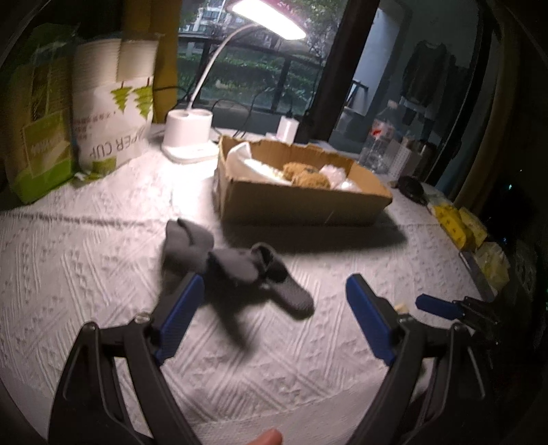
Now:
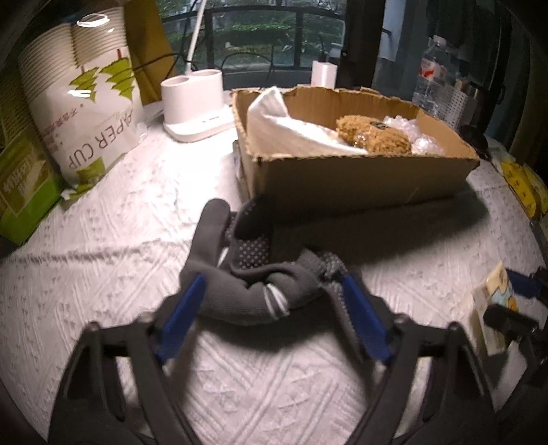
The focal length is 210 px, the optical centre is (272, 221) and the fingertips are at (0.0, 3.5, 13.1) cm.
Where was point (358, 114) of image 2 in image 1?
[300, 162]
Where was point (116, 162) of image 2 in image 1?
[123, 164]
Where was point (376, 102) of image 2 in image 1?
[318, 155]
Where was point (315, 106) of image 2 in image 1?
[272, 153]
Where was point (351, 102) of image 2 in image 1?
[299, 153]
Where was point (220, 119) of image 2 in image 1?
[204, 151]
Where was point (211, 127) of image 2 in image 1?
[198, 156]
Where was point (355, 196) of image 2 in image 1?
[284, 211]
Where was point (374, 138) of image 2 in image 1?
[303, 178]
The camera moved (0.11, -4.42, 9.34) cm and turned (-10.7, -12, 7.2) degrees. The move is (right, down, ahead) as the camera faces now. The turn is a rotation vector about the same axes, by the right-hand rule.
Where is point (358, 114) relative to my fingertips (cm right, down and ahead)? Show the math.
Same point in image 1: (300, 162)
Lens distortion: too large to triangulate
Estimated depth ≈ 21.6 cm
Right of the camera ≈ 10.4 cm
Down from the camera ≈ -13.0 cm
Offset = (right, down, depth) - fingertips = (10.4, -13.0, 21.6) - (0.0, 3.5, 13.1) = (10.4, -16.5, 8.5) cm
Would closing now pinch that exact spot? no
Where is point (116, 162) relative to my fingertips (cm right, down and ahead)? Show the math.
Same point in image 1: (123, 164)
Lens distortion: large, but it has little effect on this depth
Corrected for the turn = (123, 164) rotated by (10.7, 12, -7.2) degrees = (167, 145)
Shift in x = 167 - 116 = 51 px
Pixels from centre = 167 - 272 = -105 px
Depth = (focal length × move right - pixels from centre × move ahead) / shift = (210 × 0.11 - (-105) × 9.34) / 51 = (23.1 - (-980.7)) / 51 = 1003.8 / 51 = 19.7 cm
Right of the camera ≈ -19.1 cm
Down from the camera ≈ -7.1 cm
Offset = (right, down, depth) - fingertips = (-19.1, -7.1, 19.7) - (0.0, 3.5, 13.1) = (-19.1, -10.6, 6.6) cm
Would closing now pinch that exact spot? no
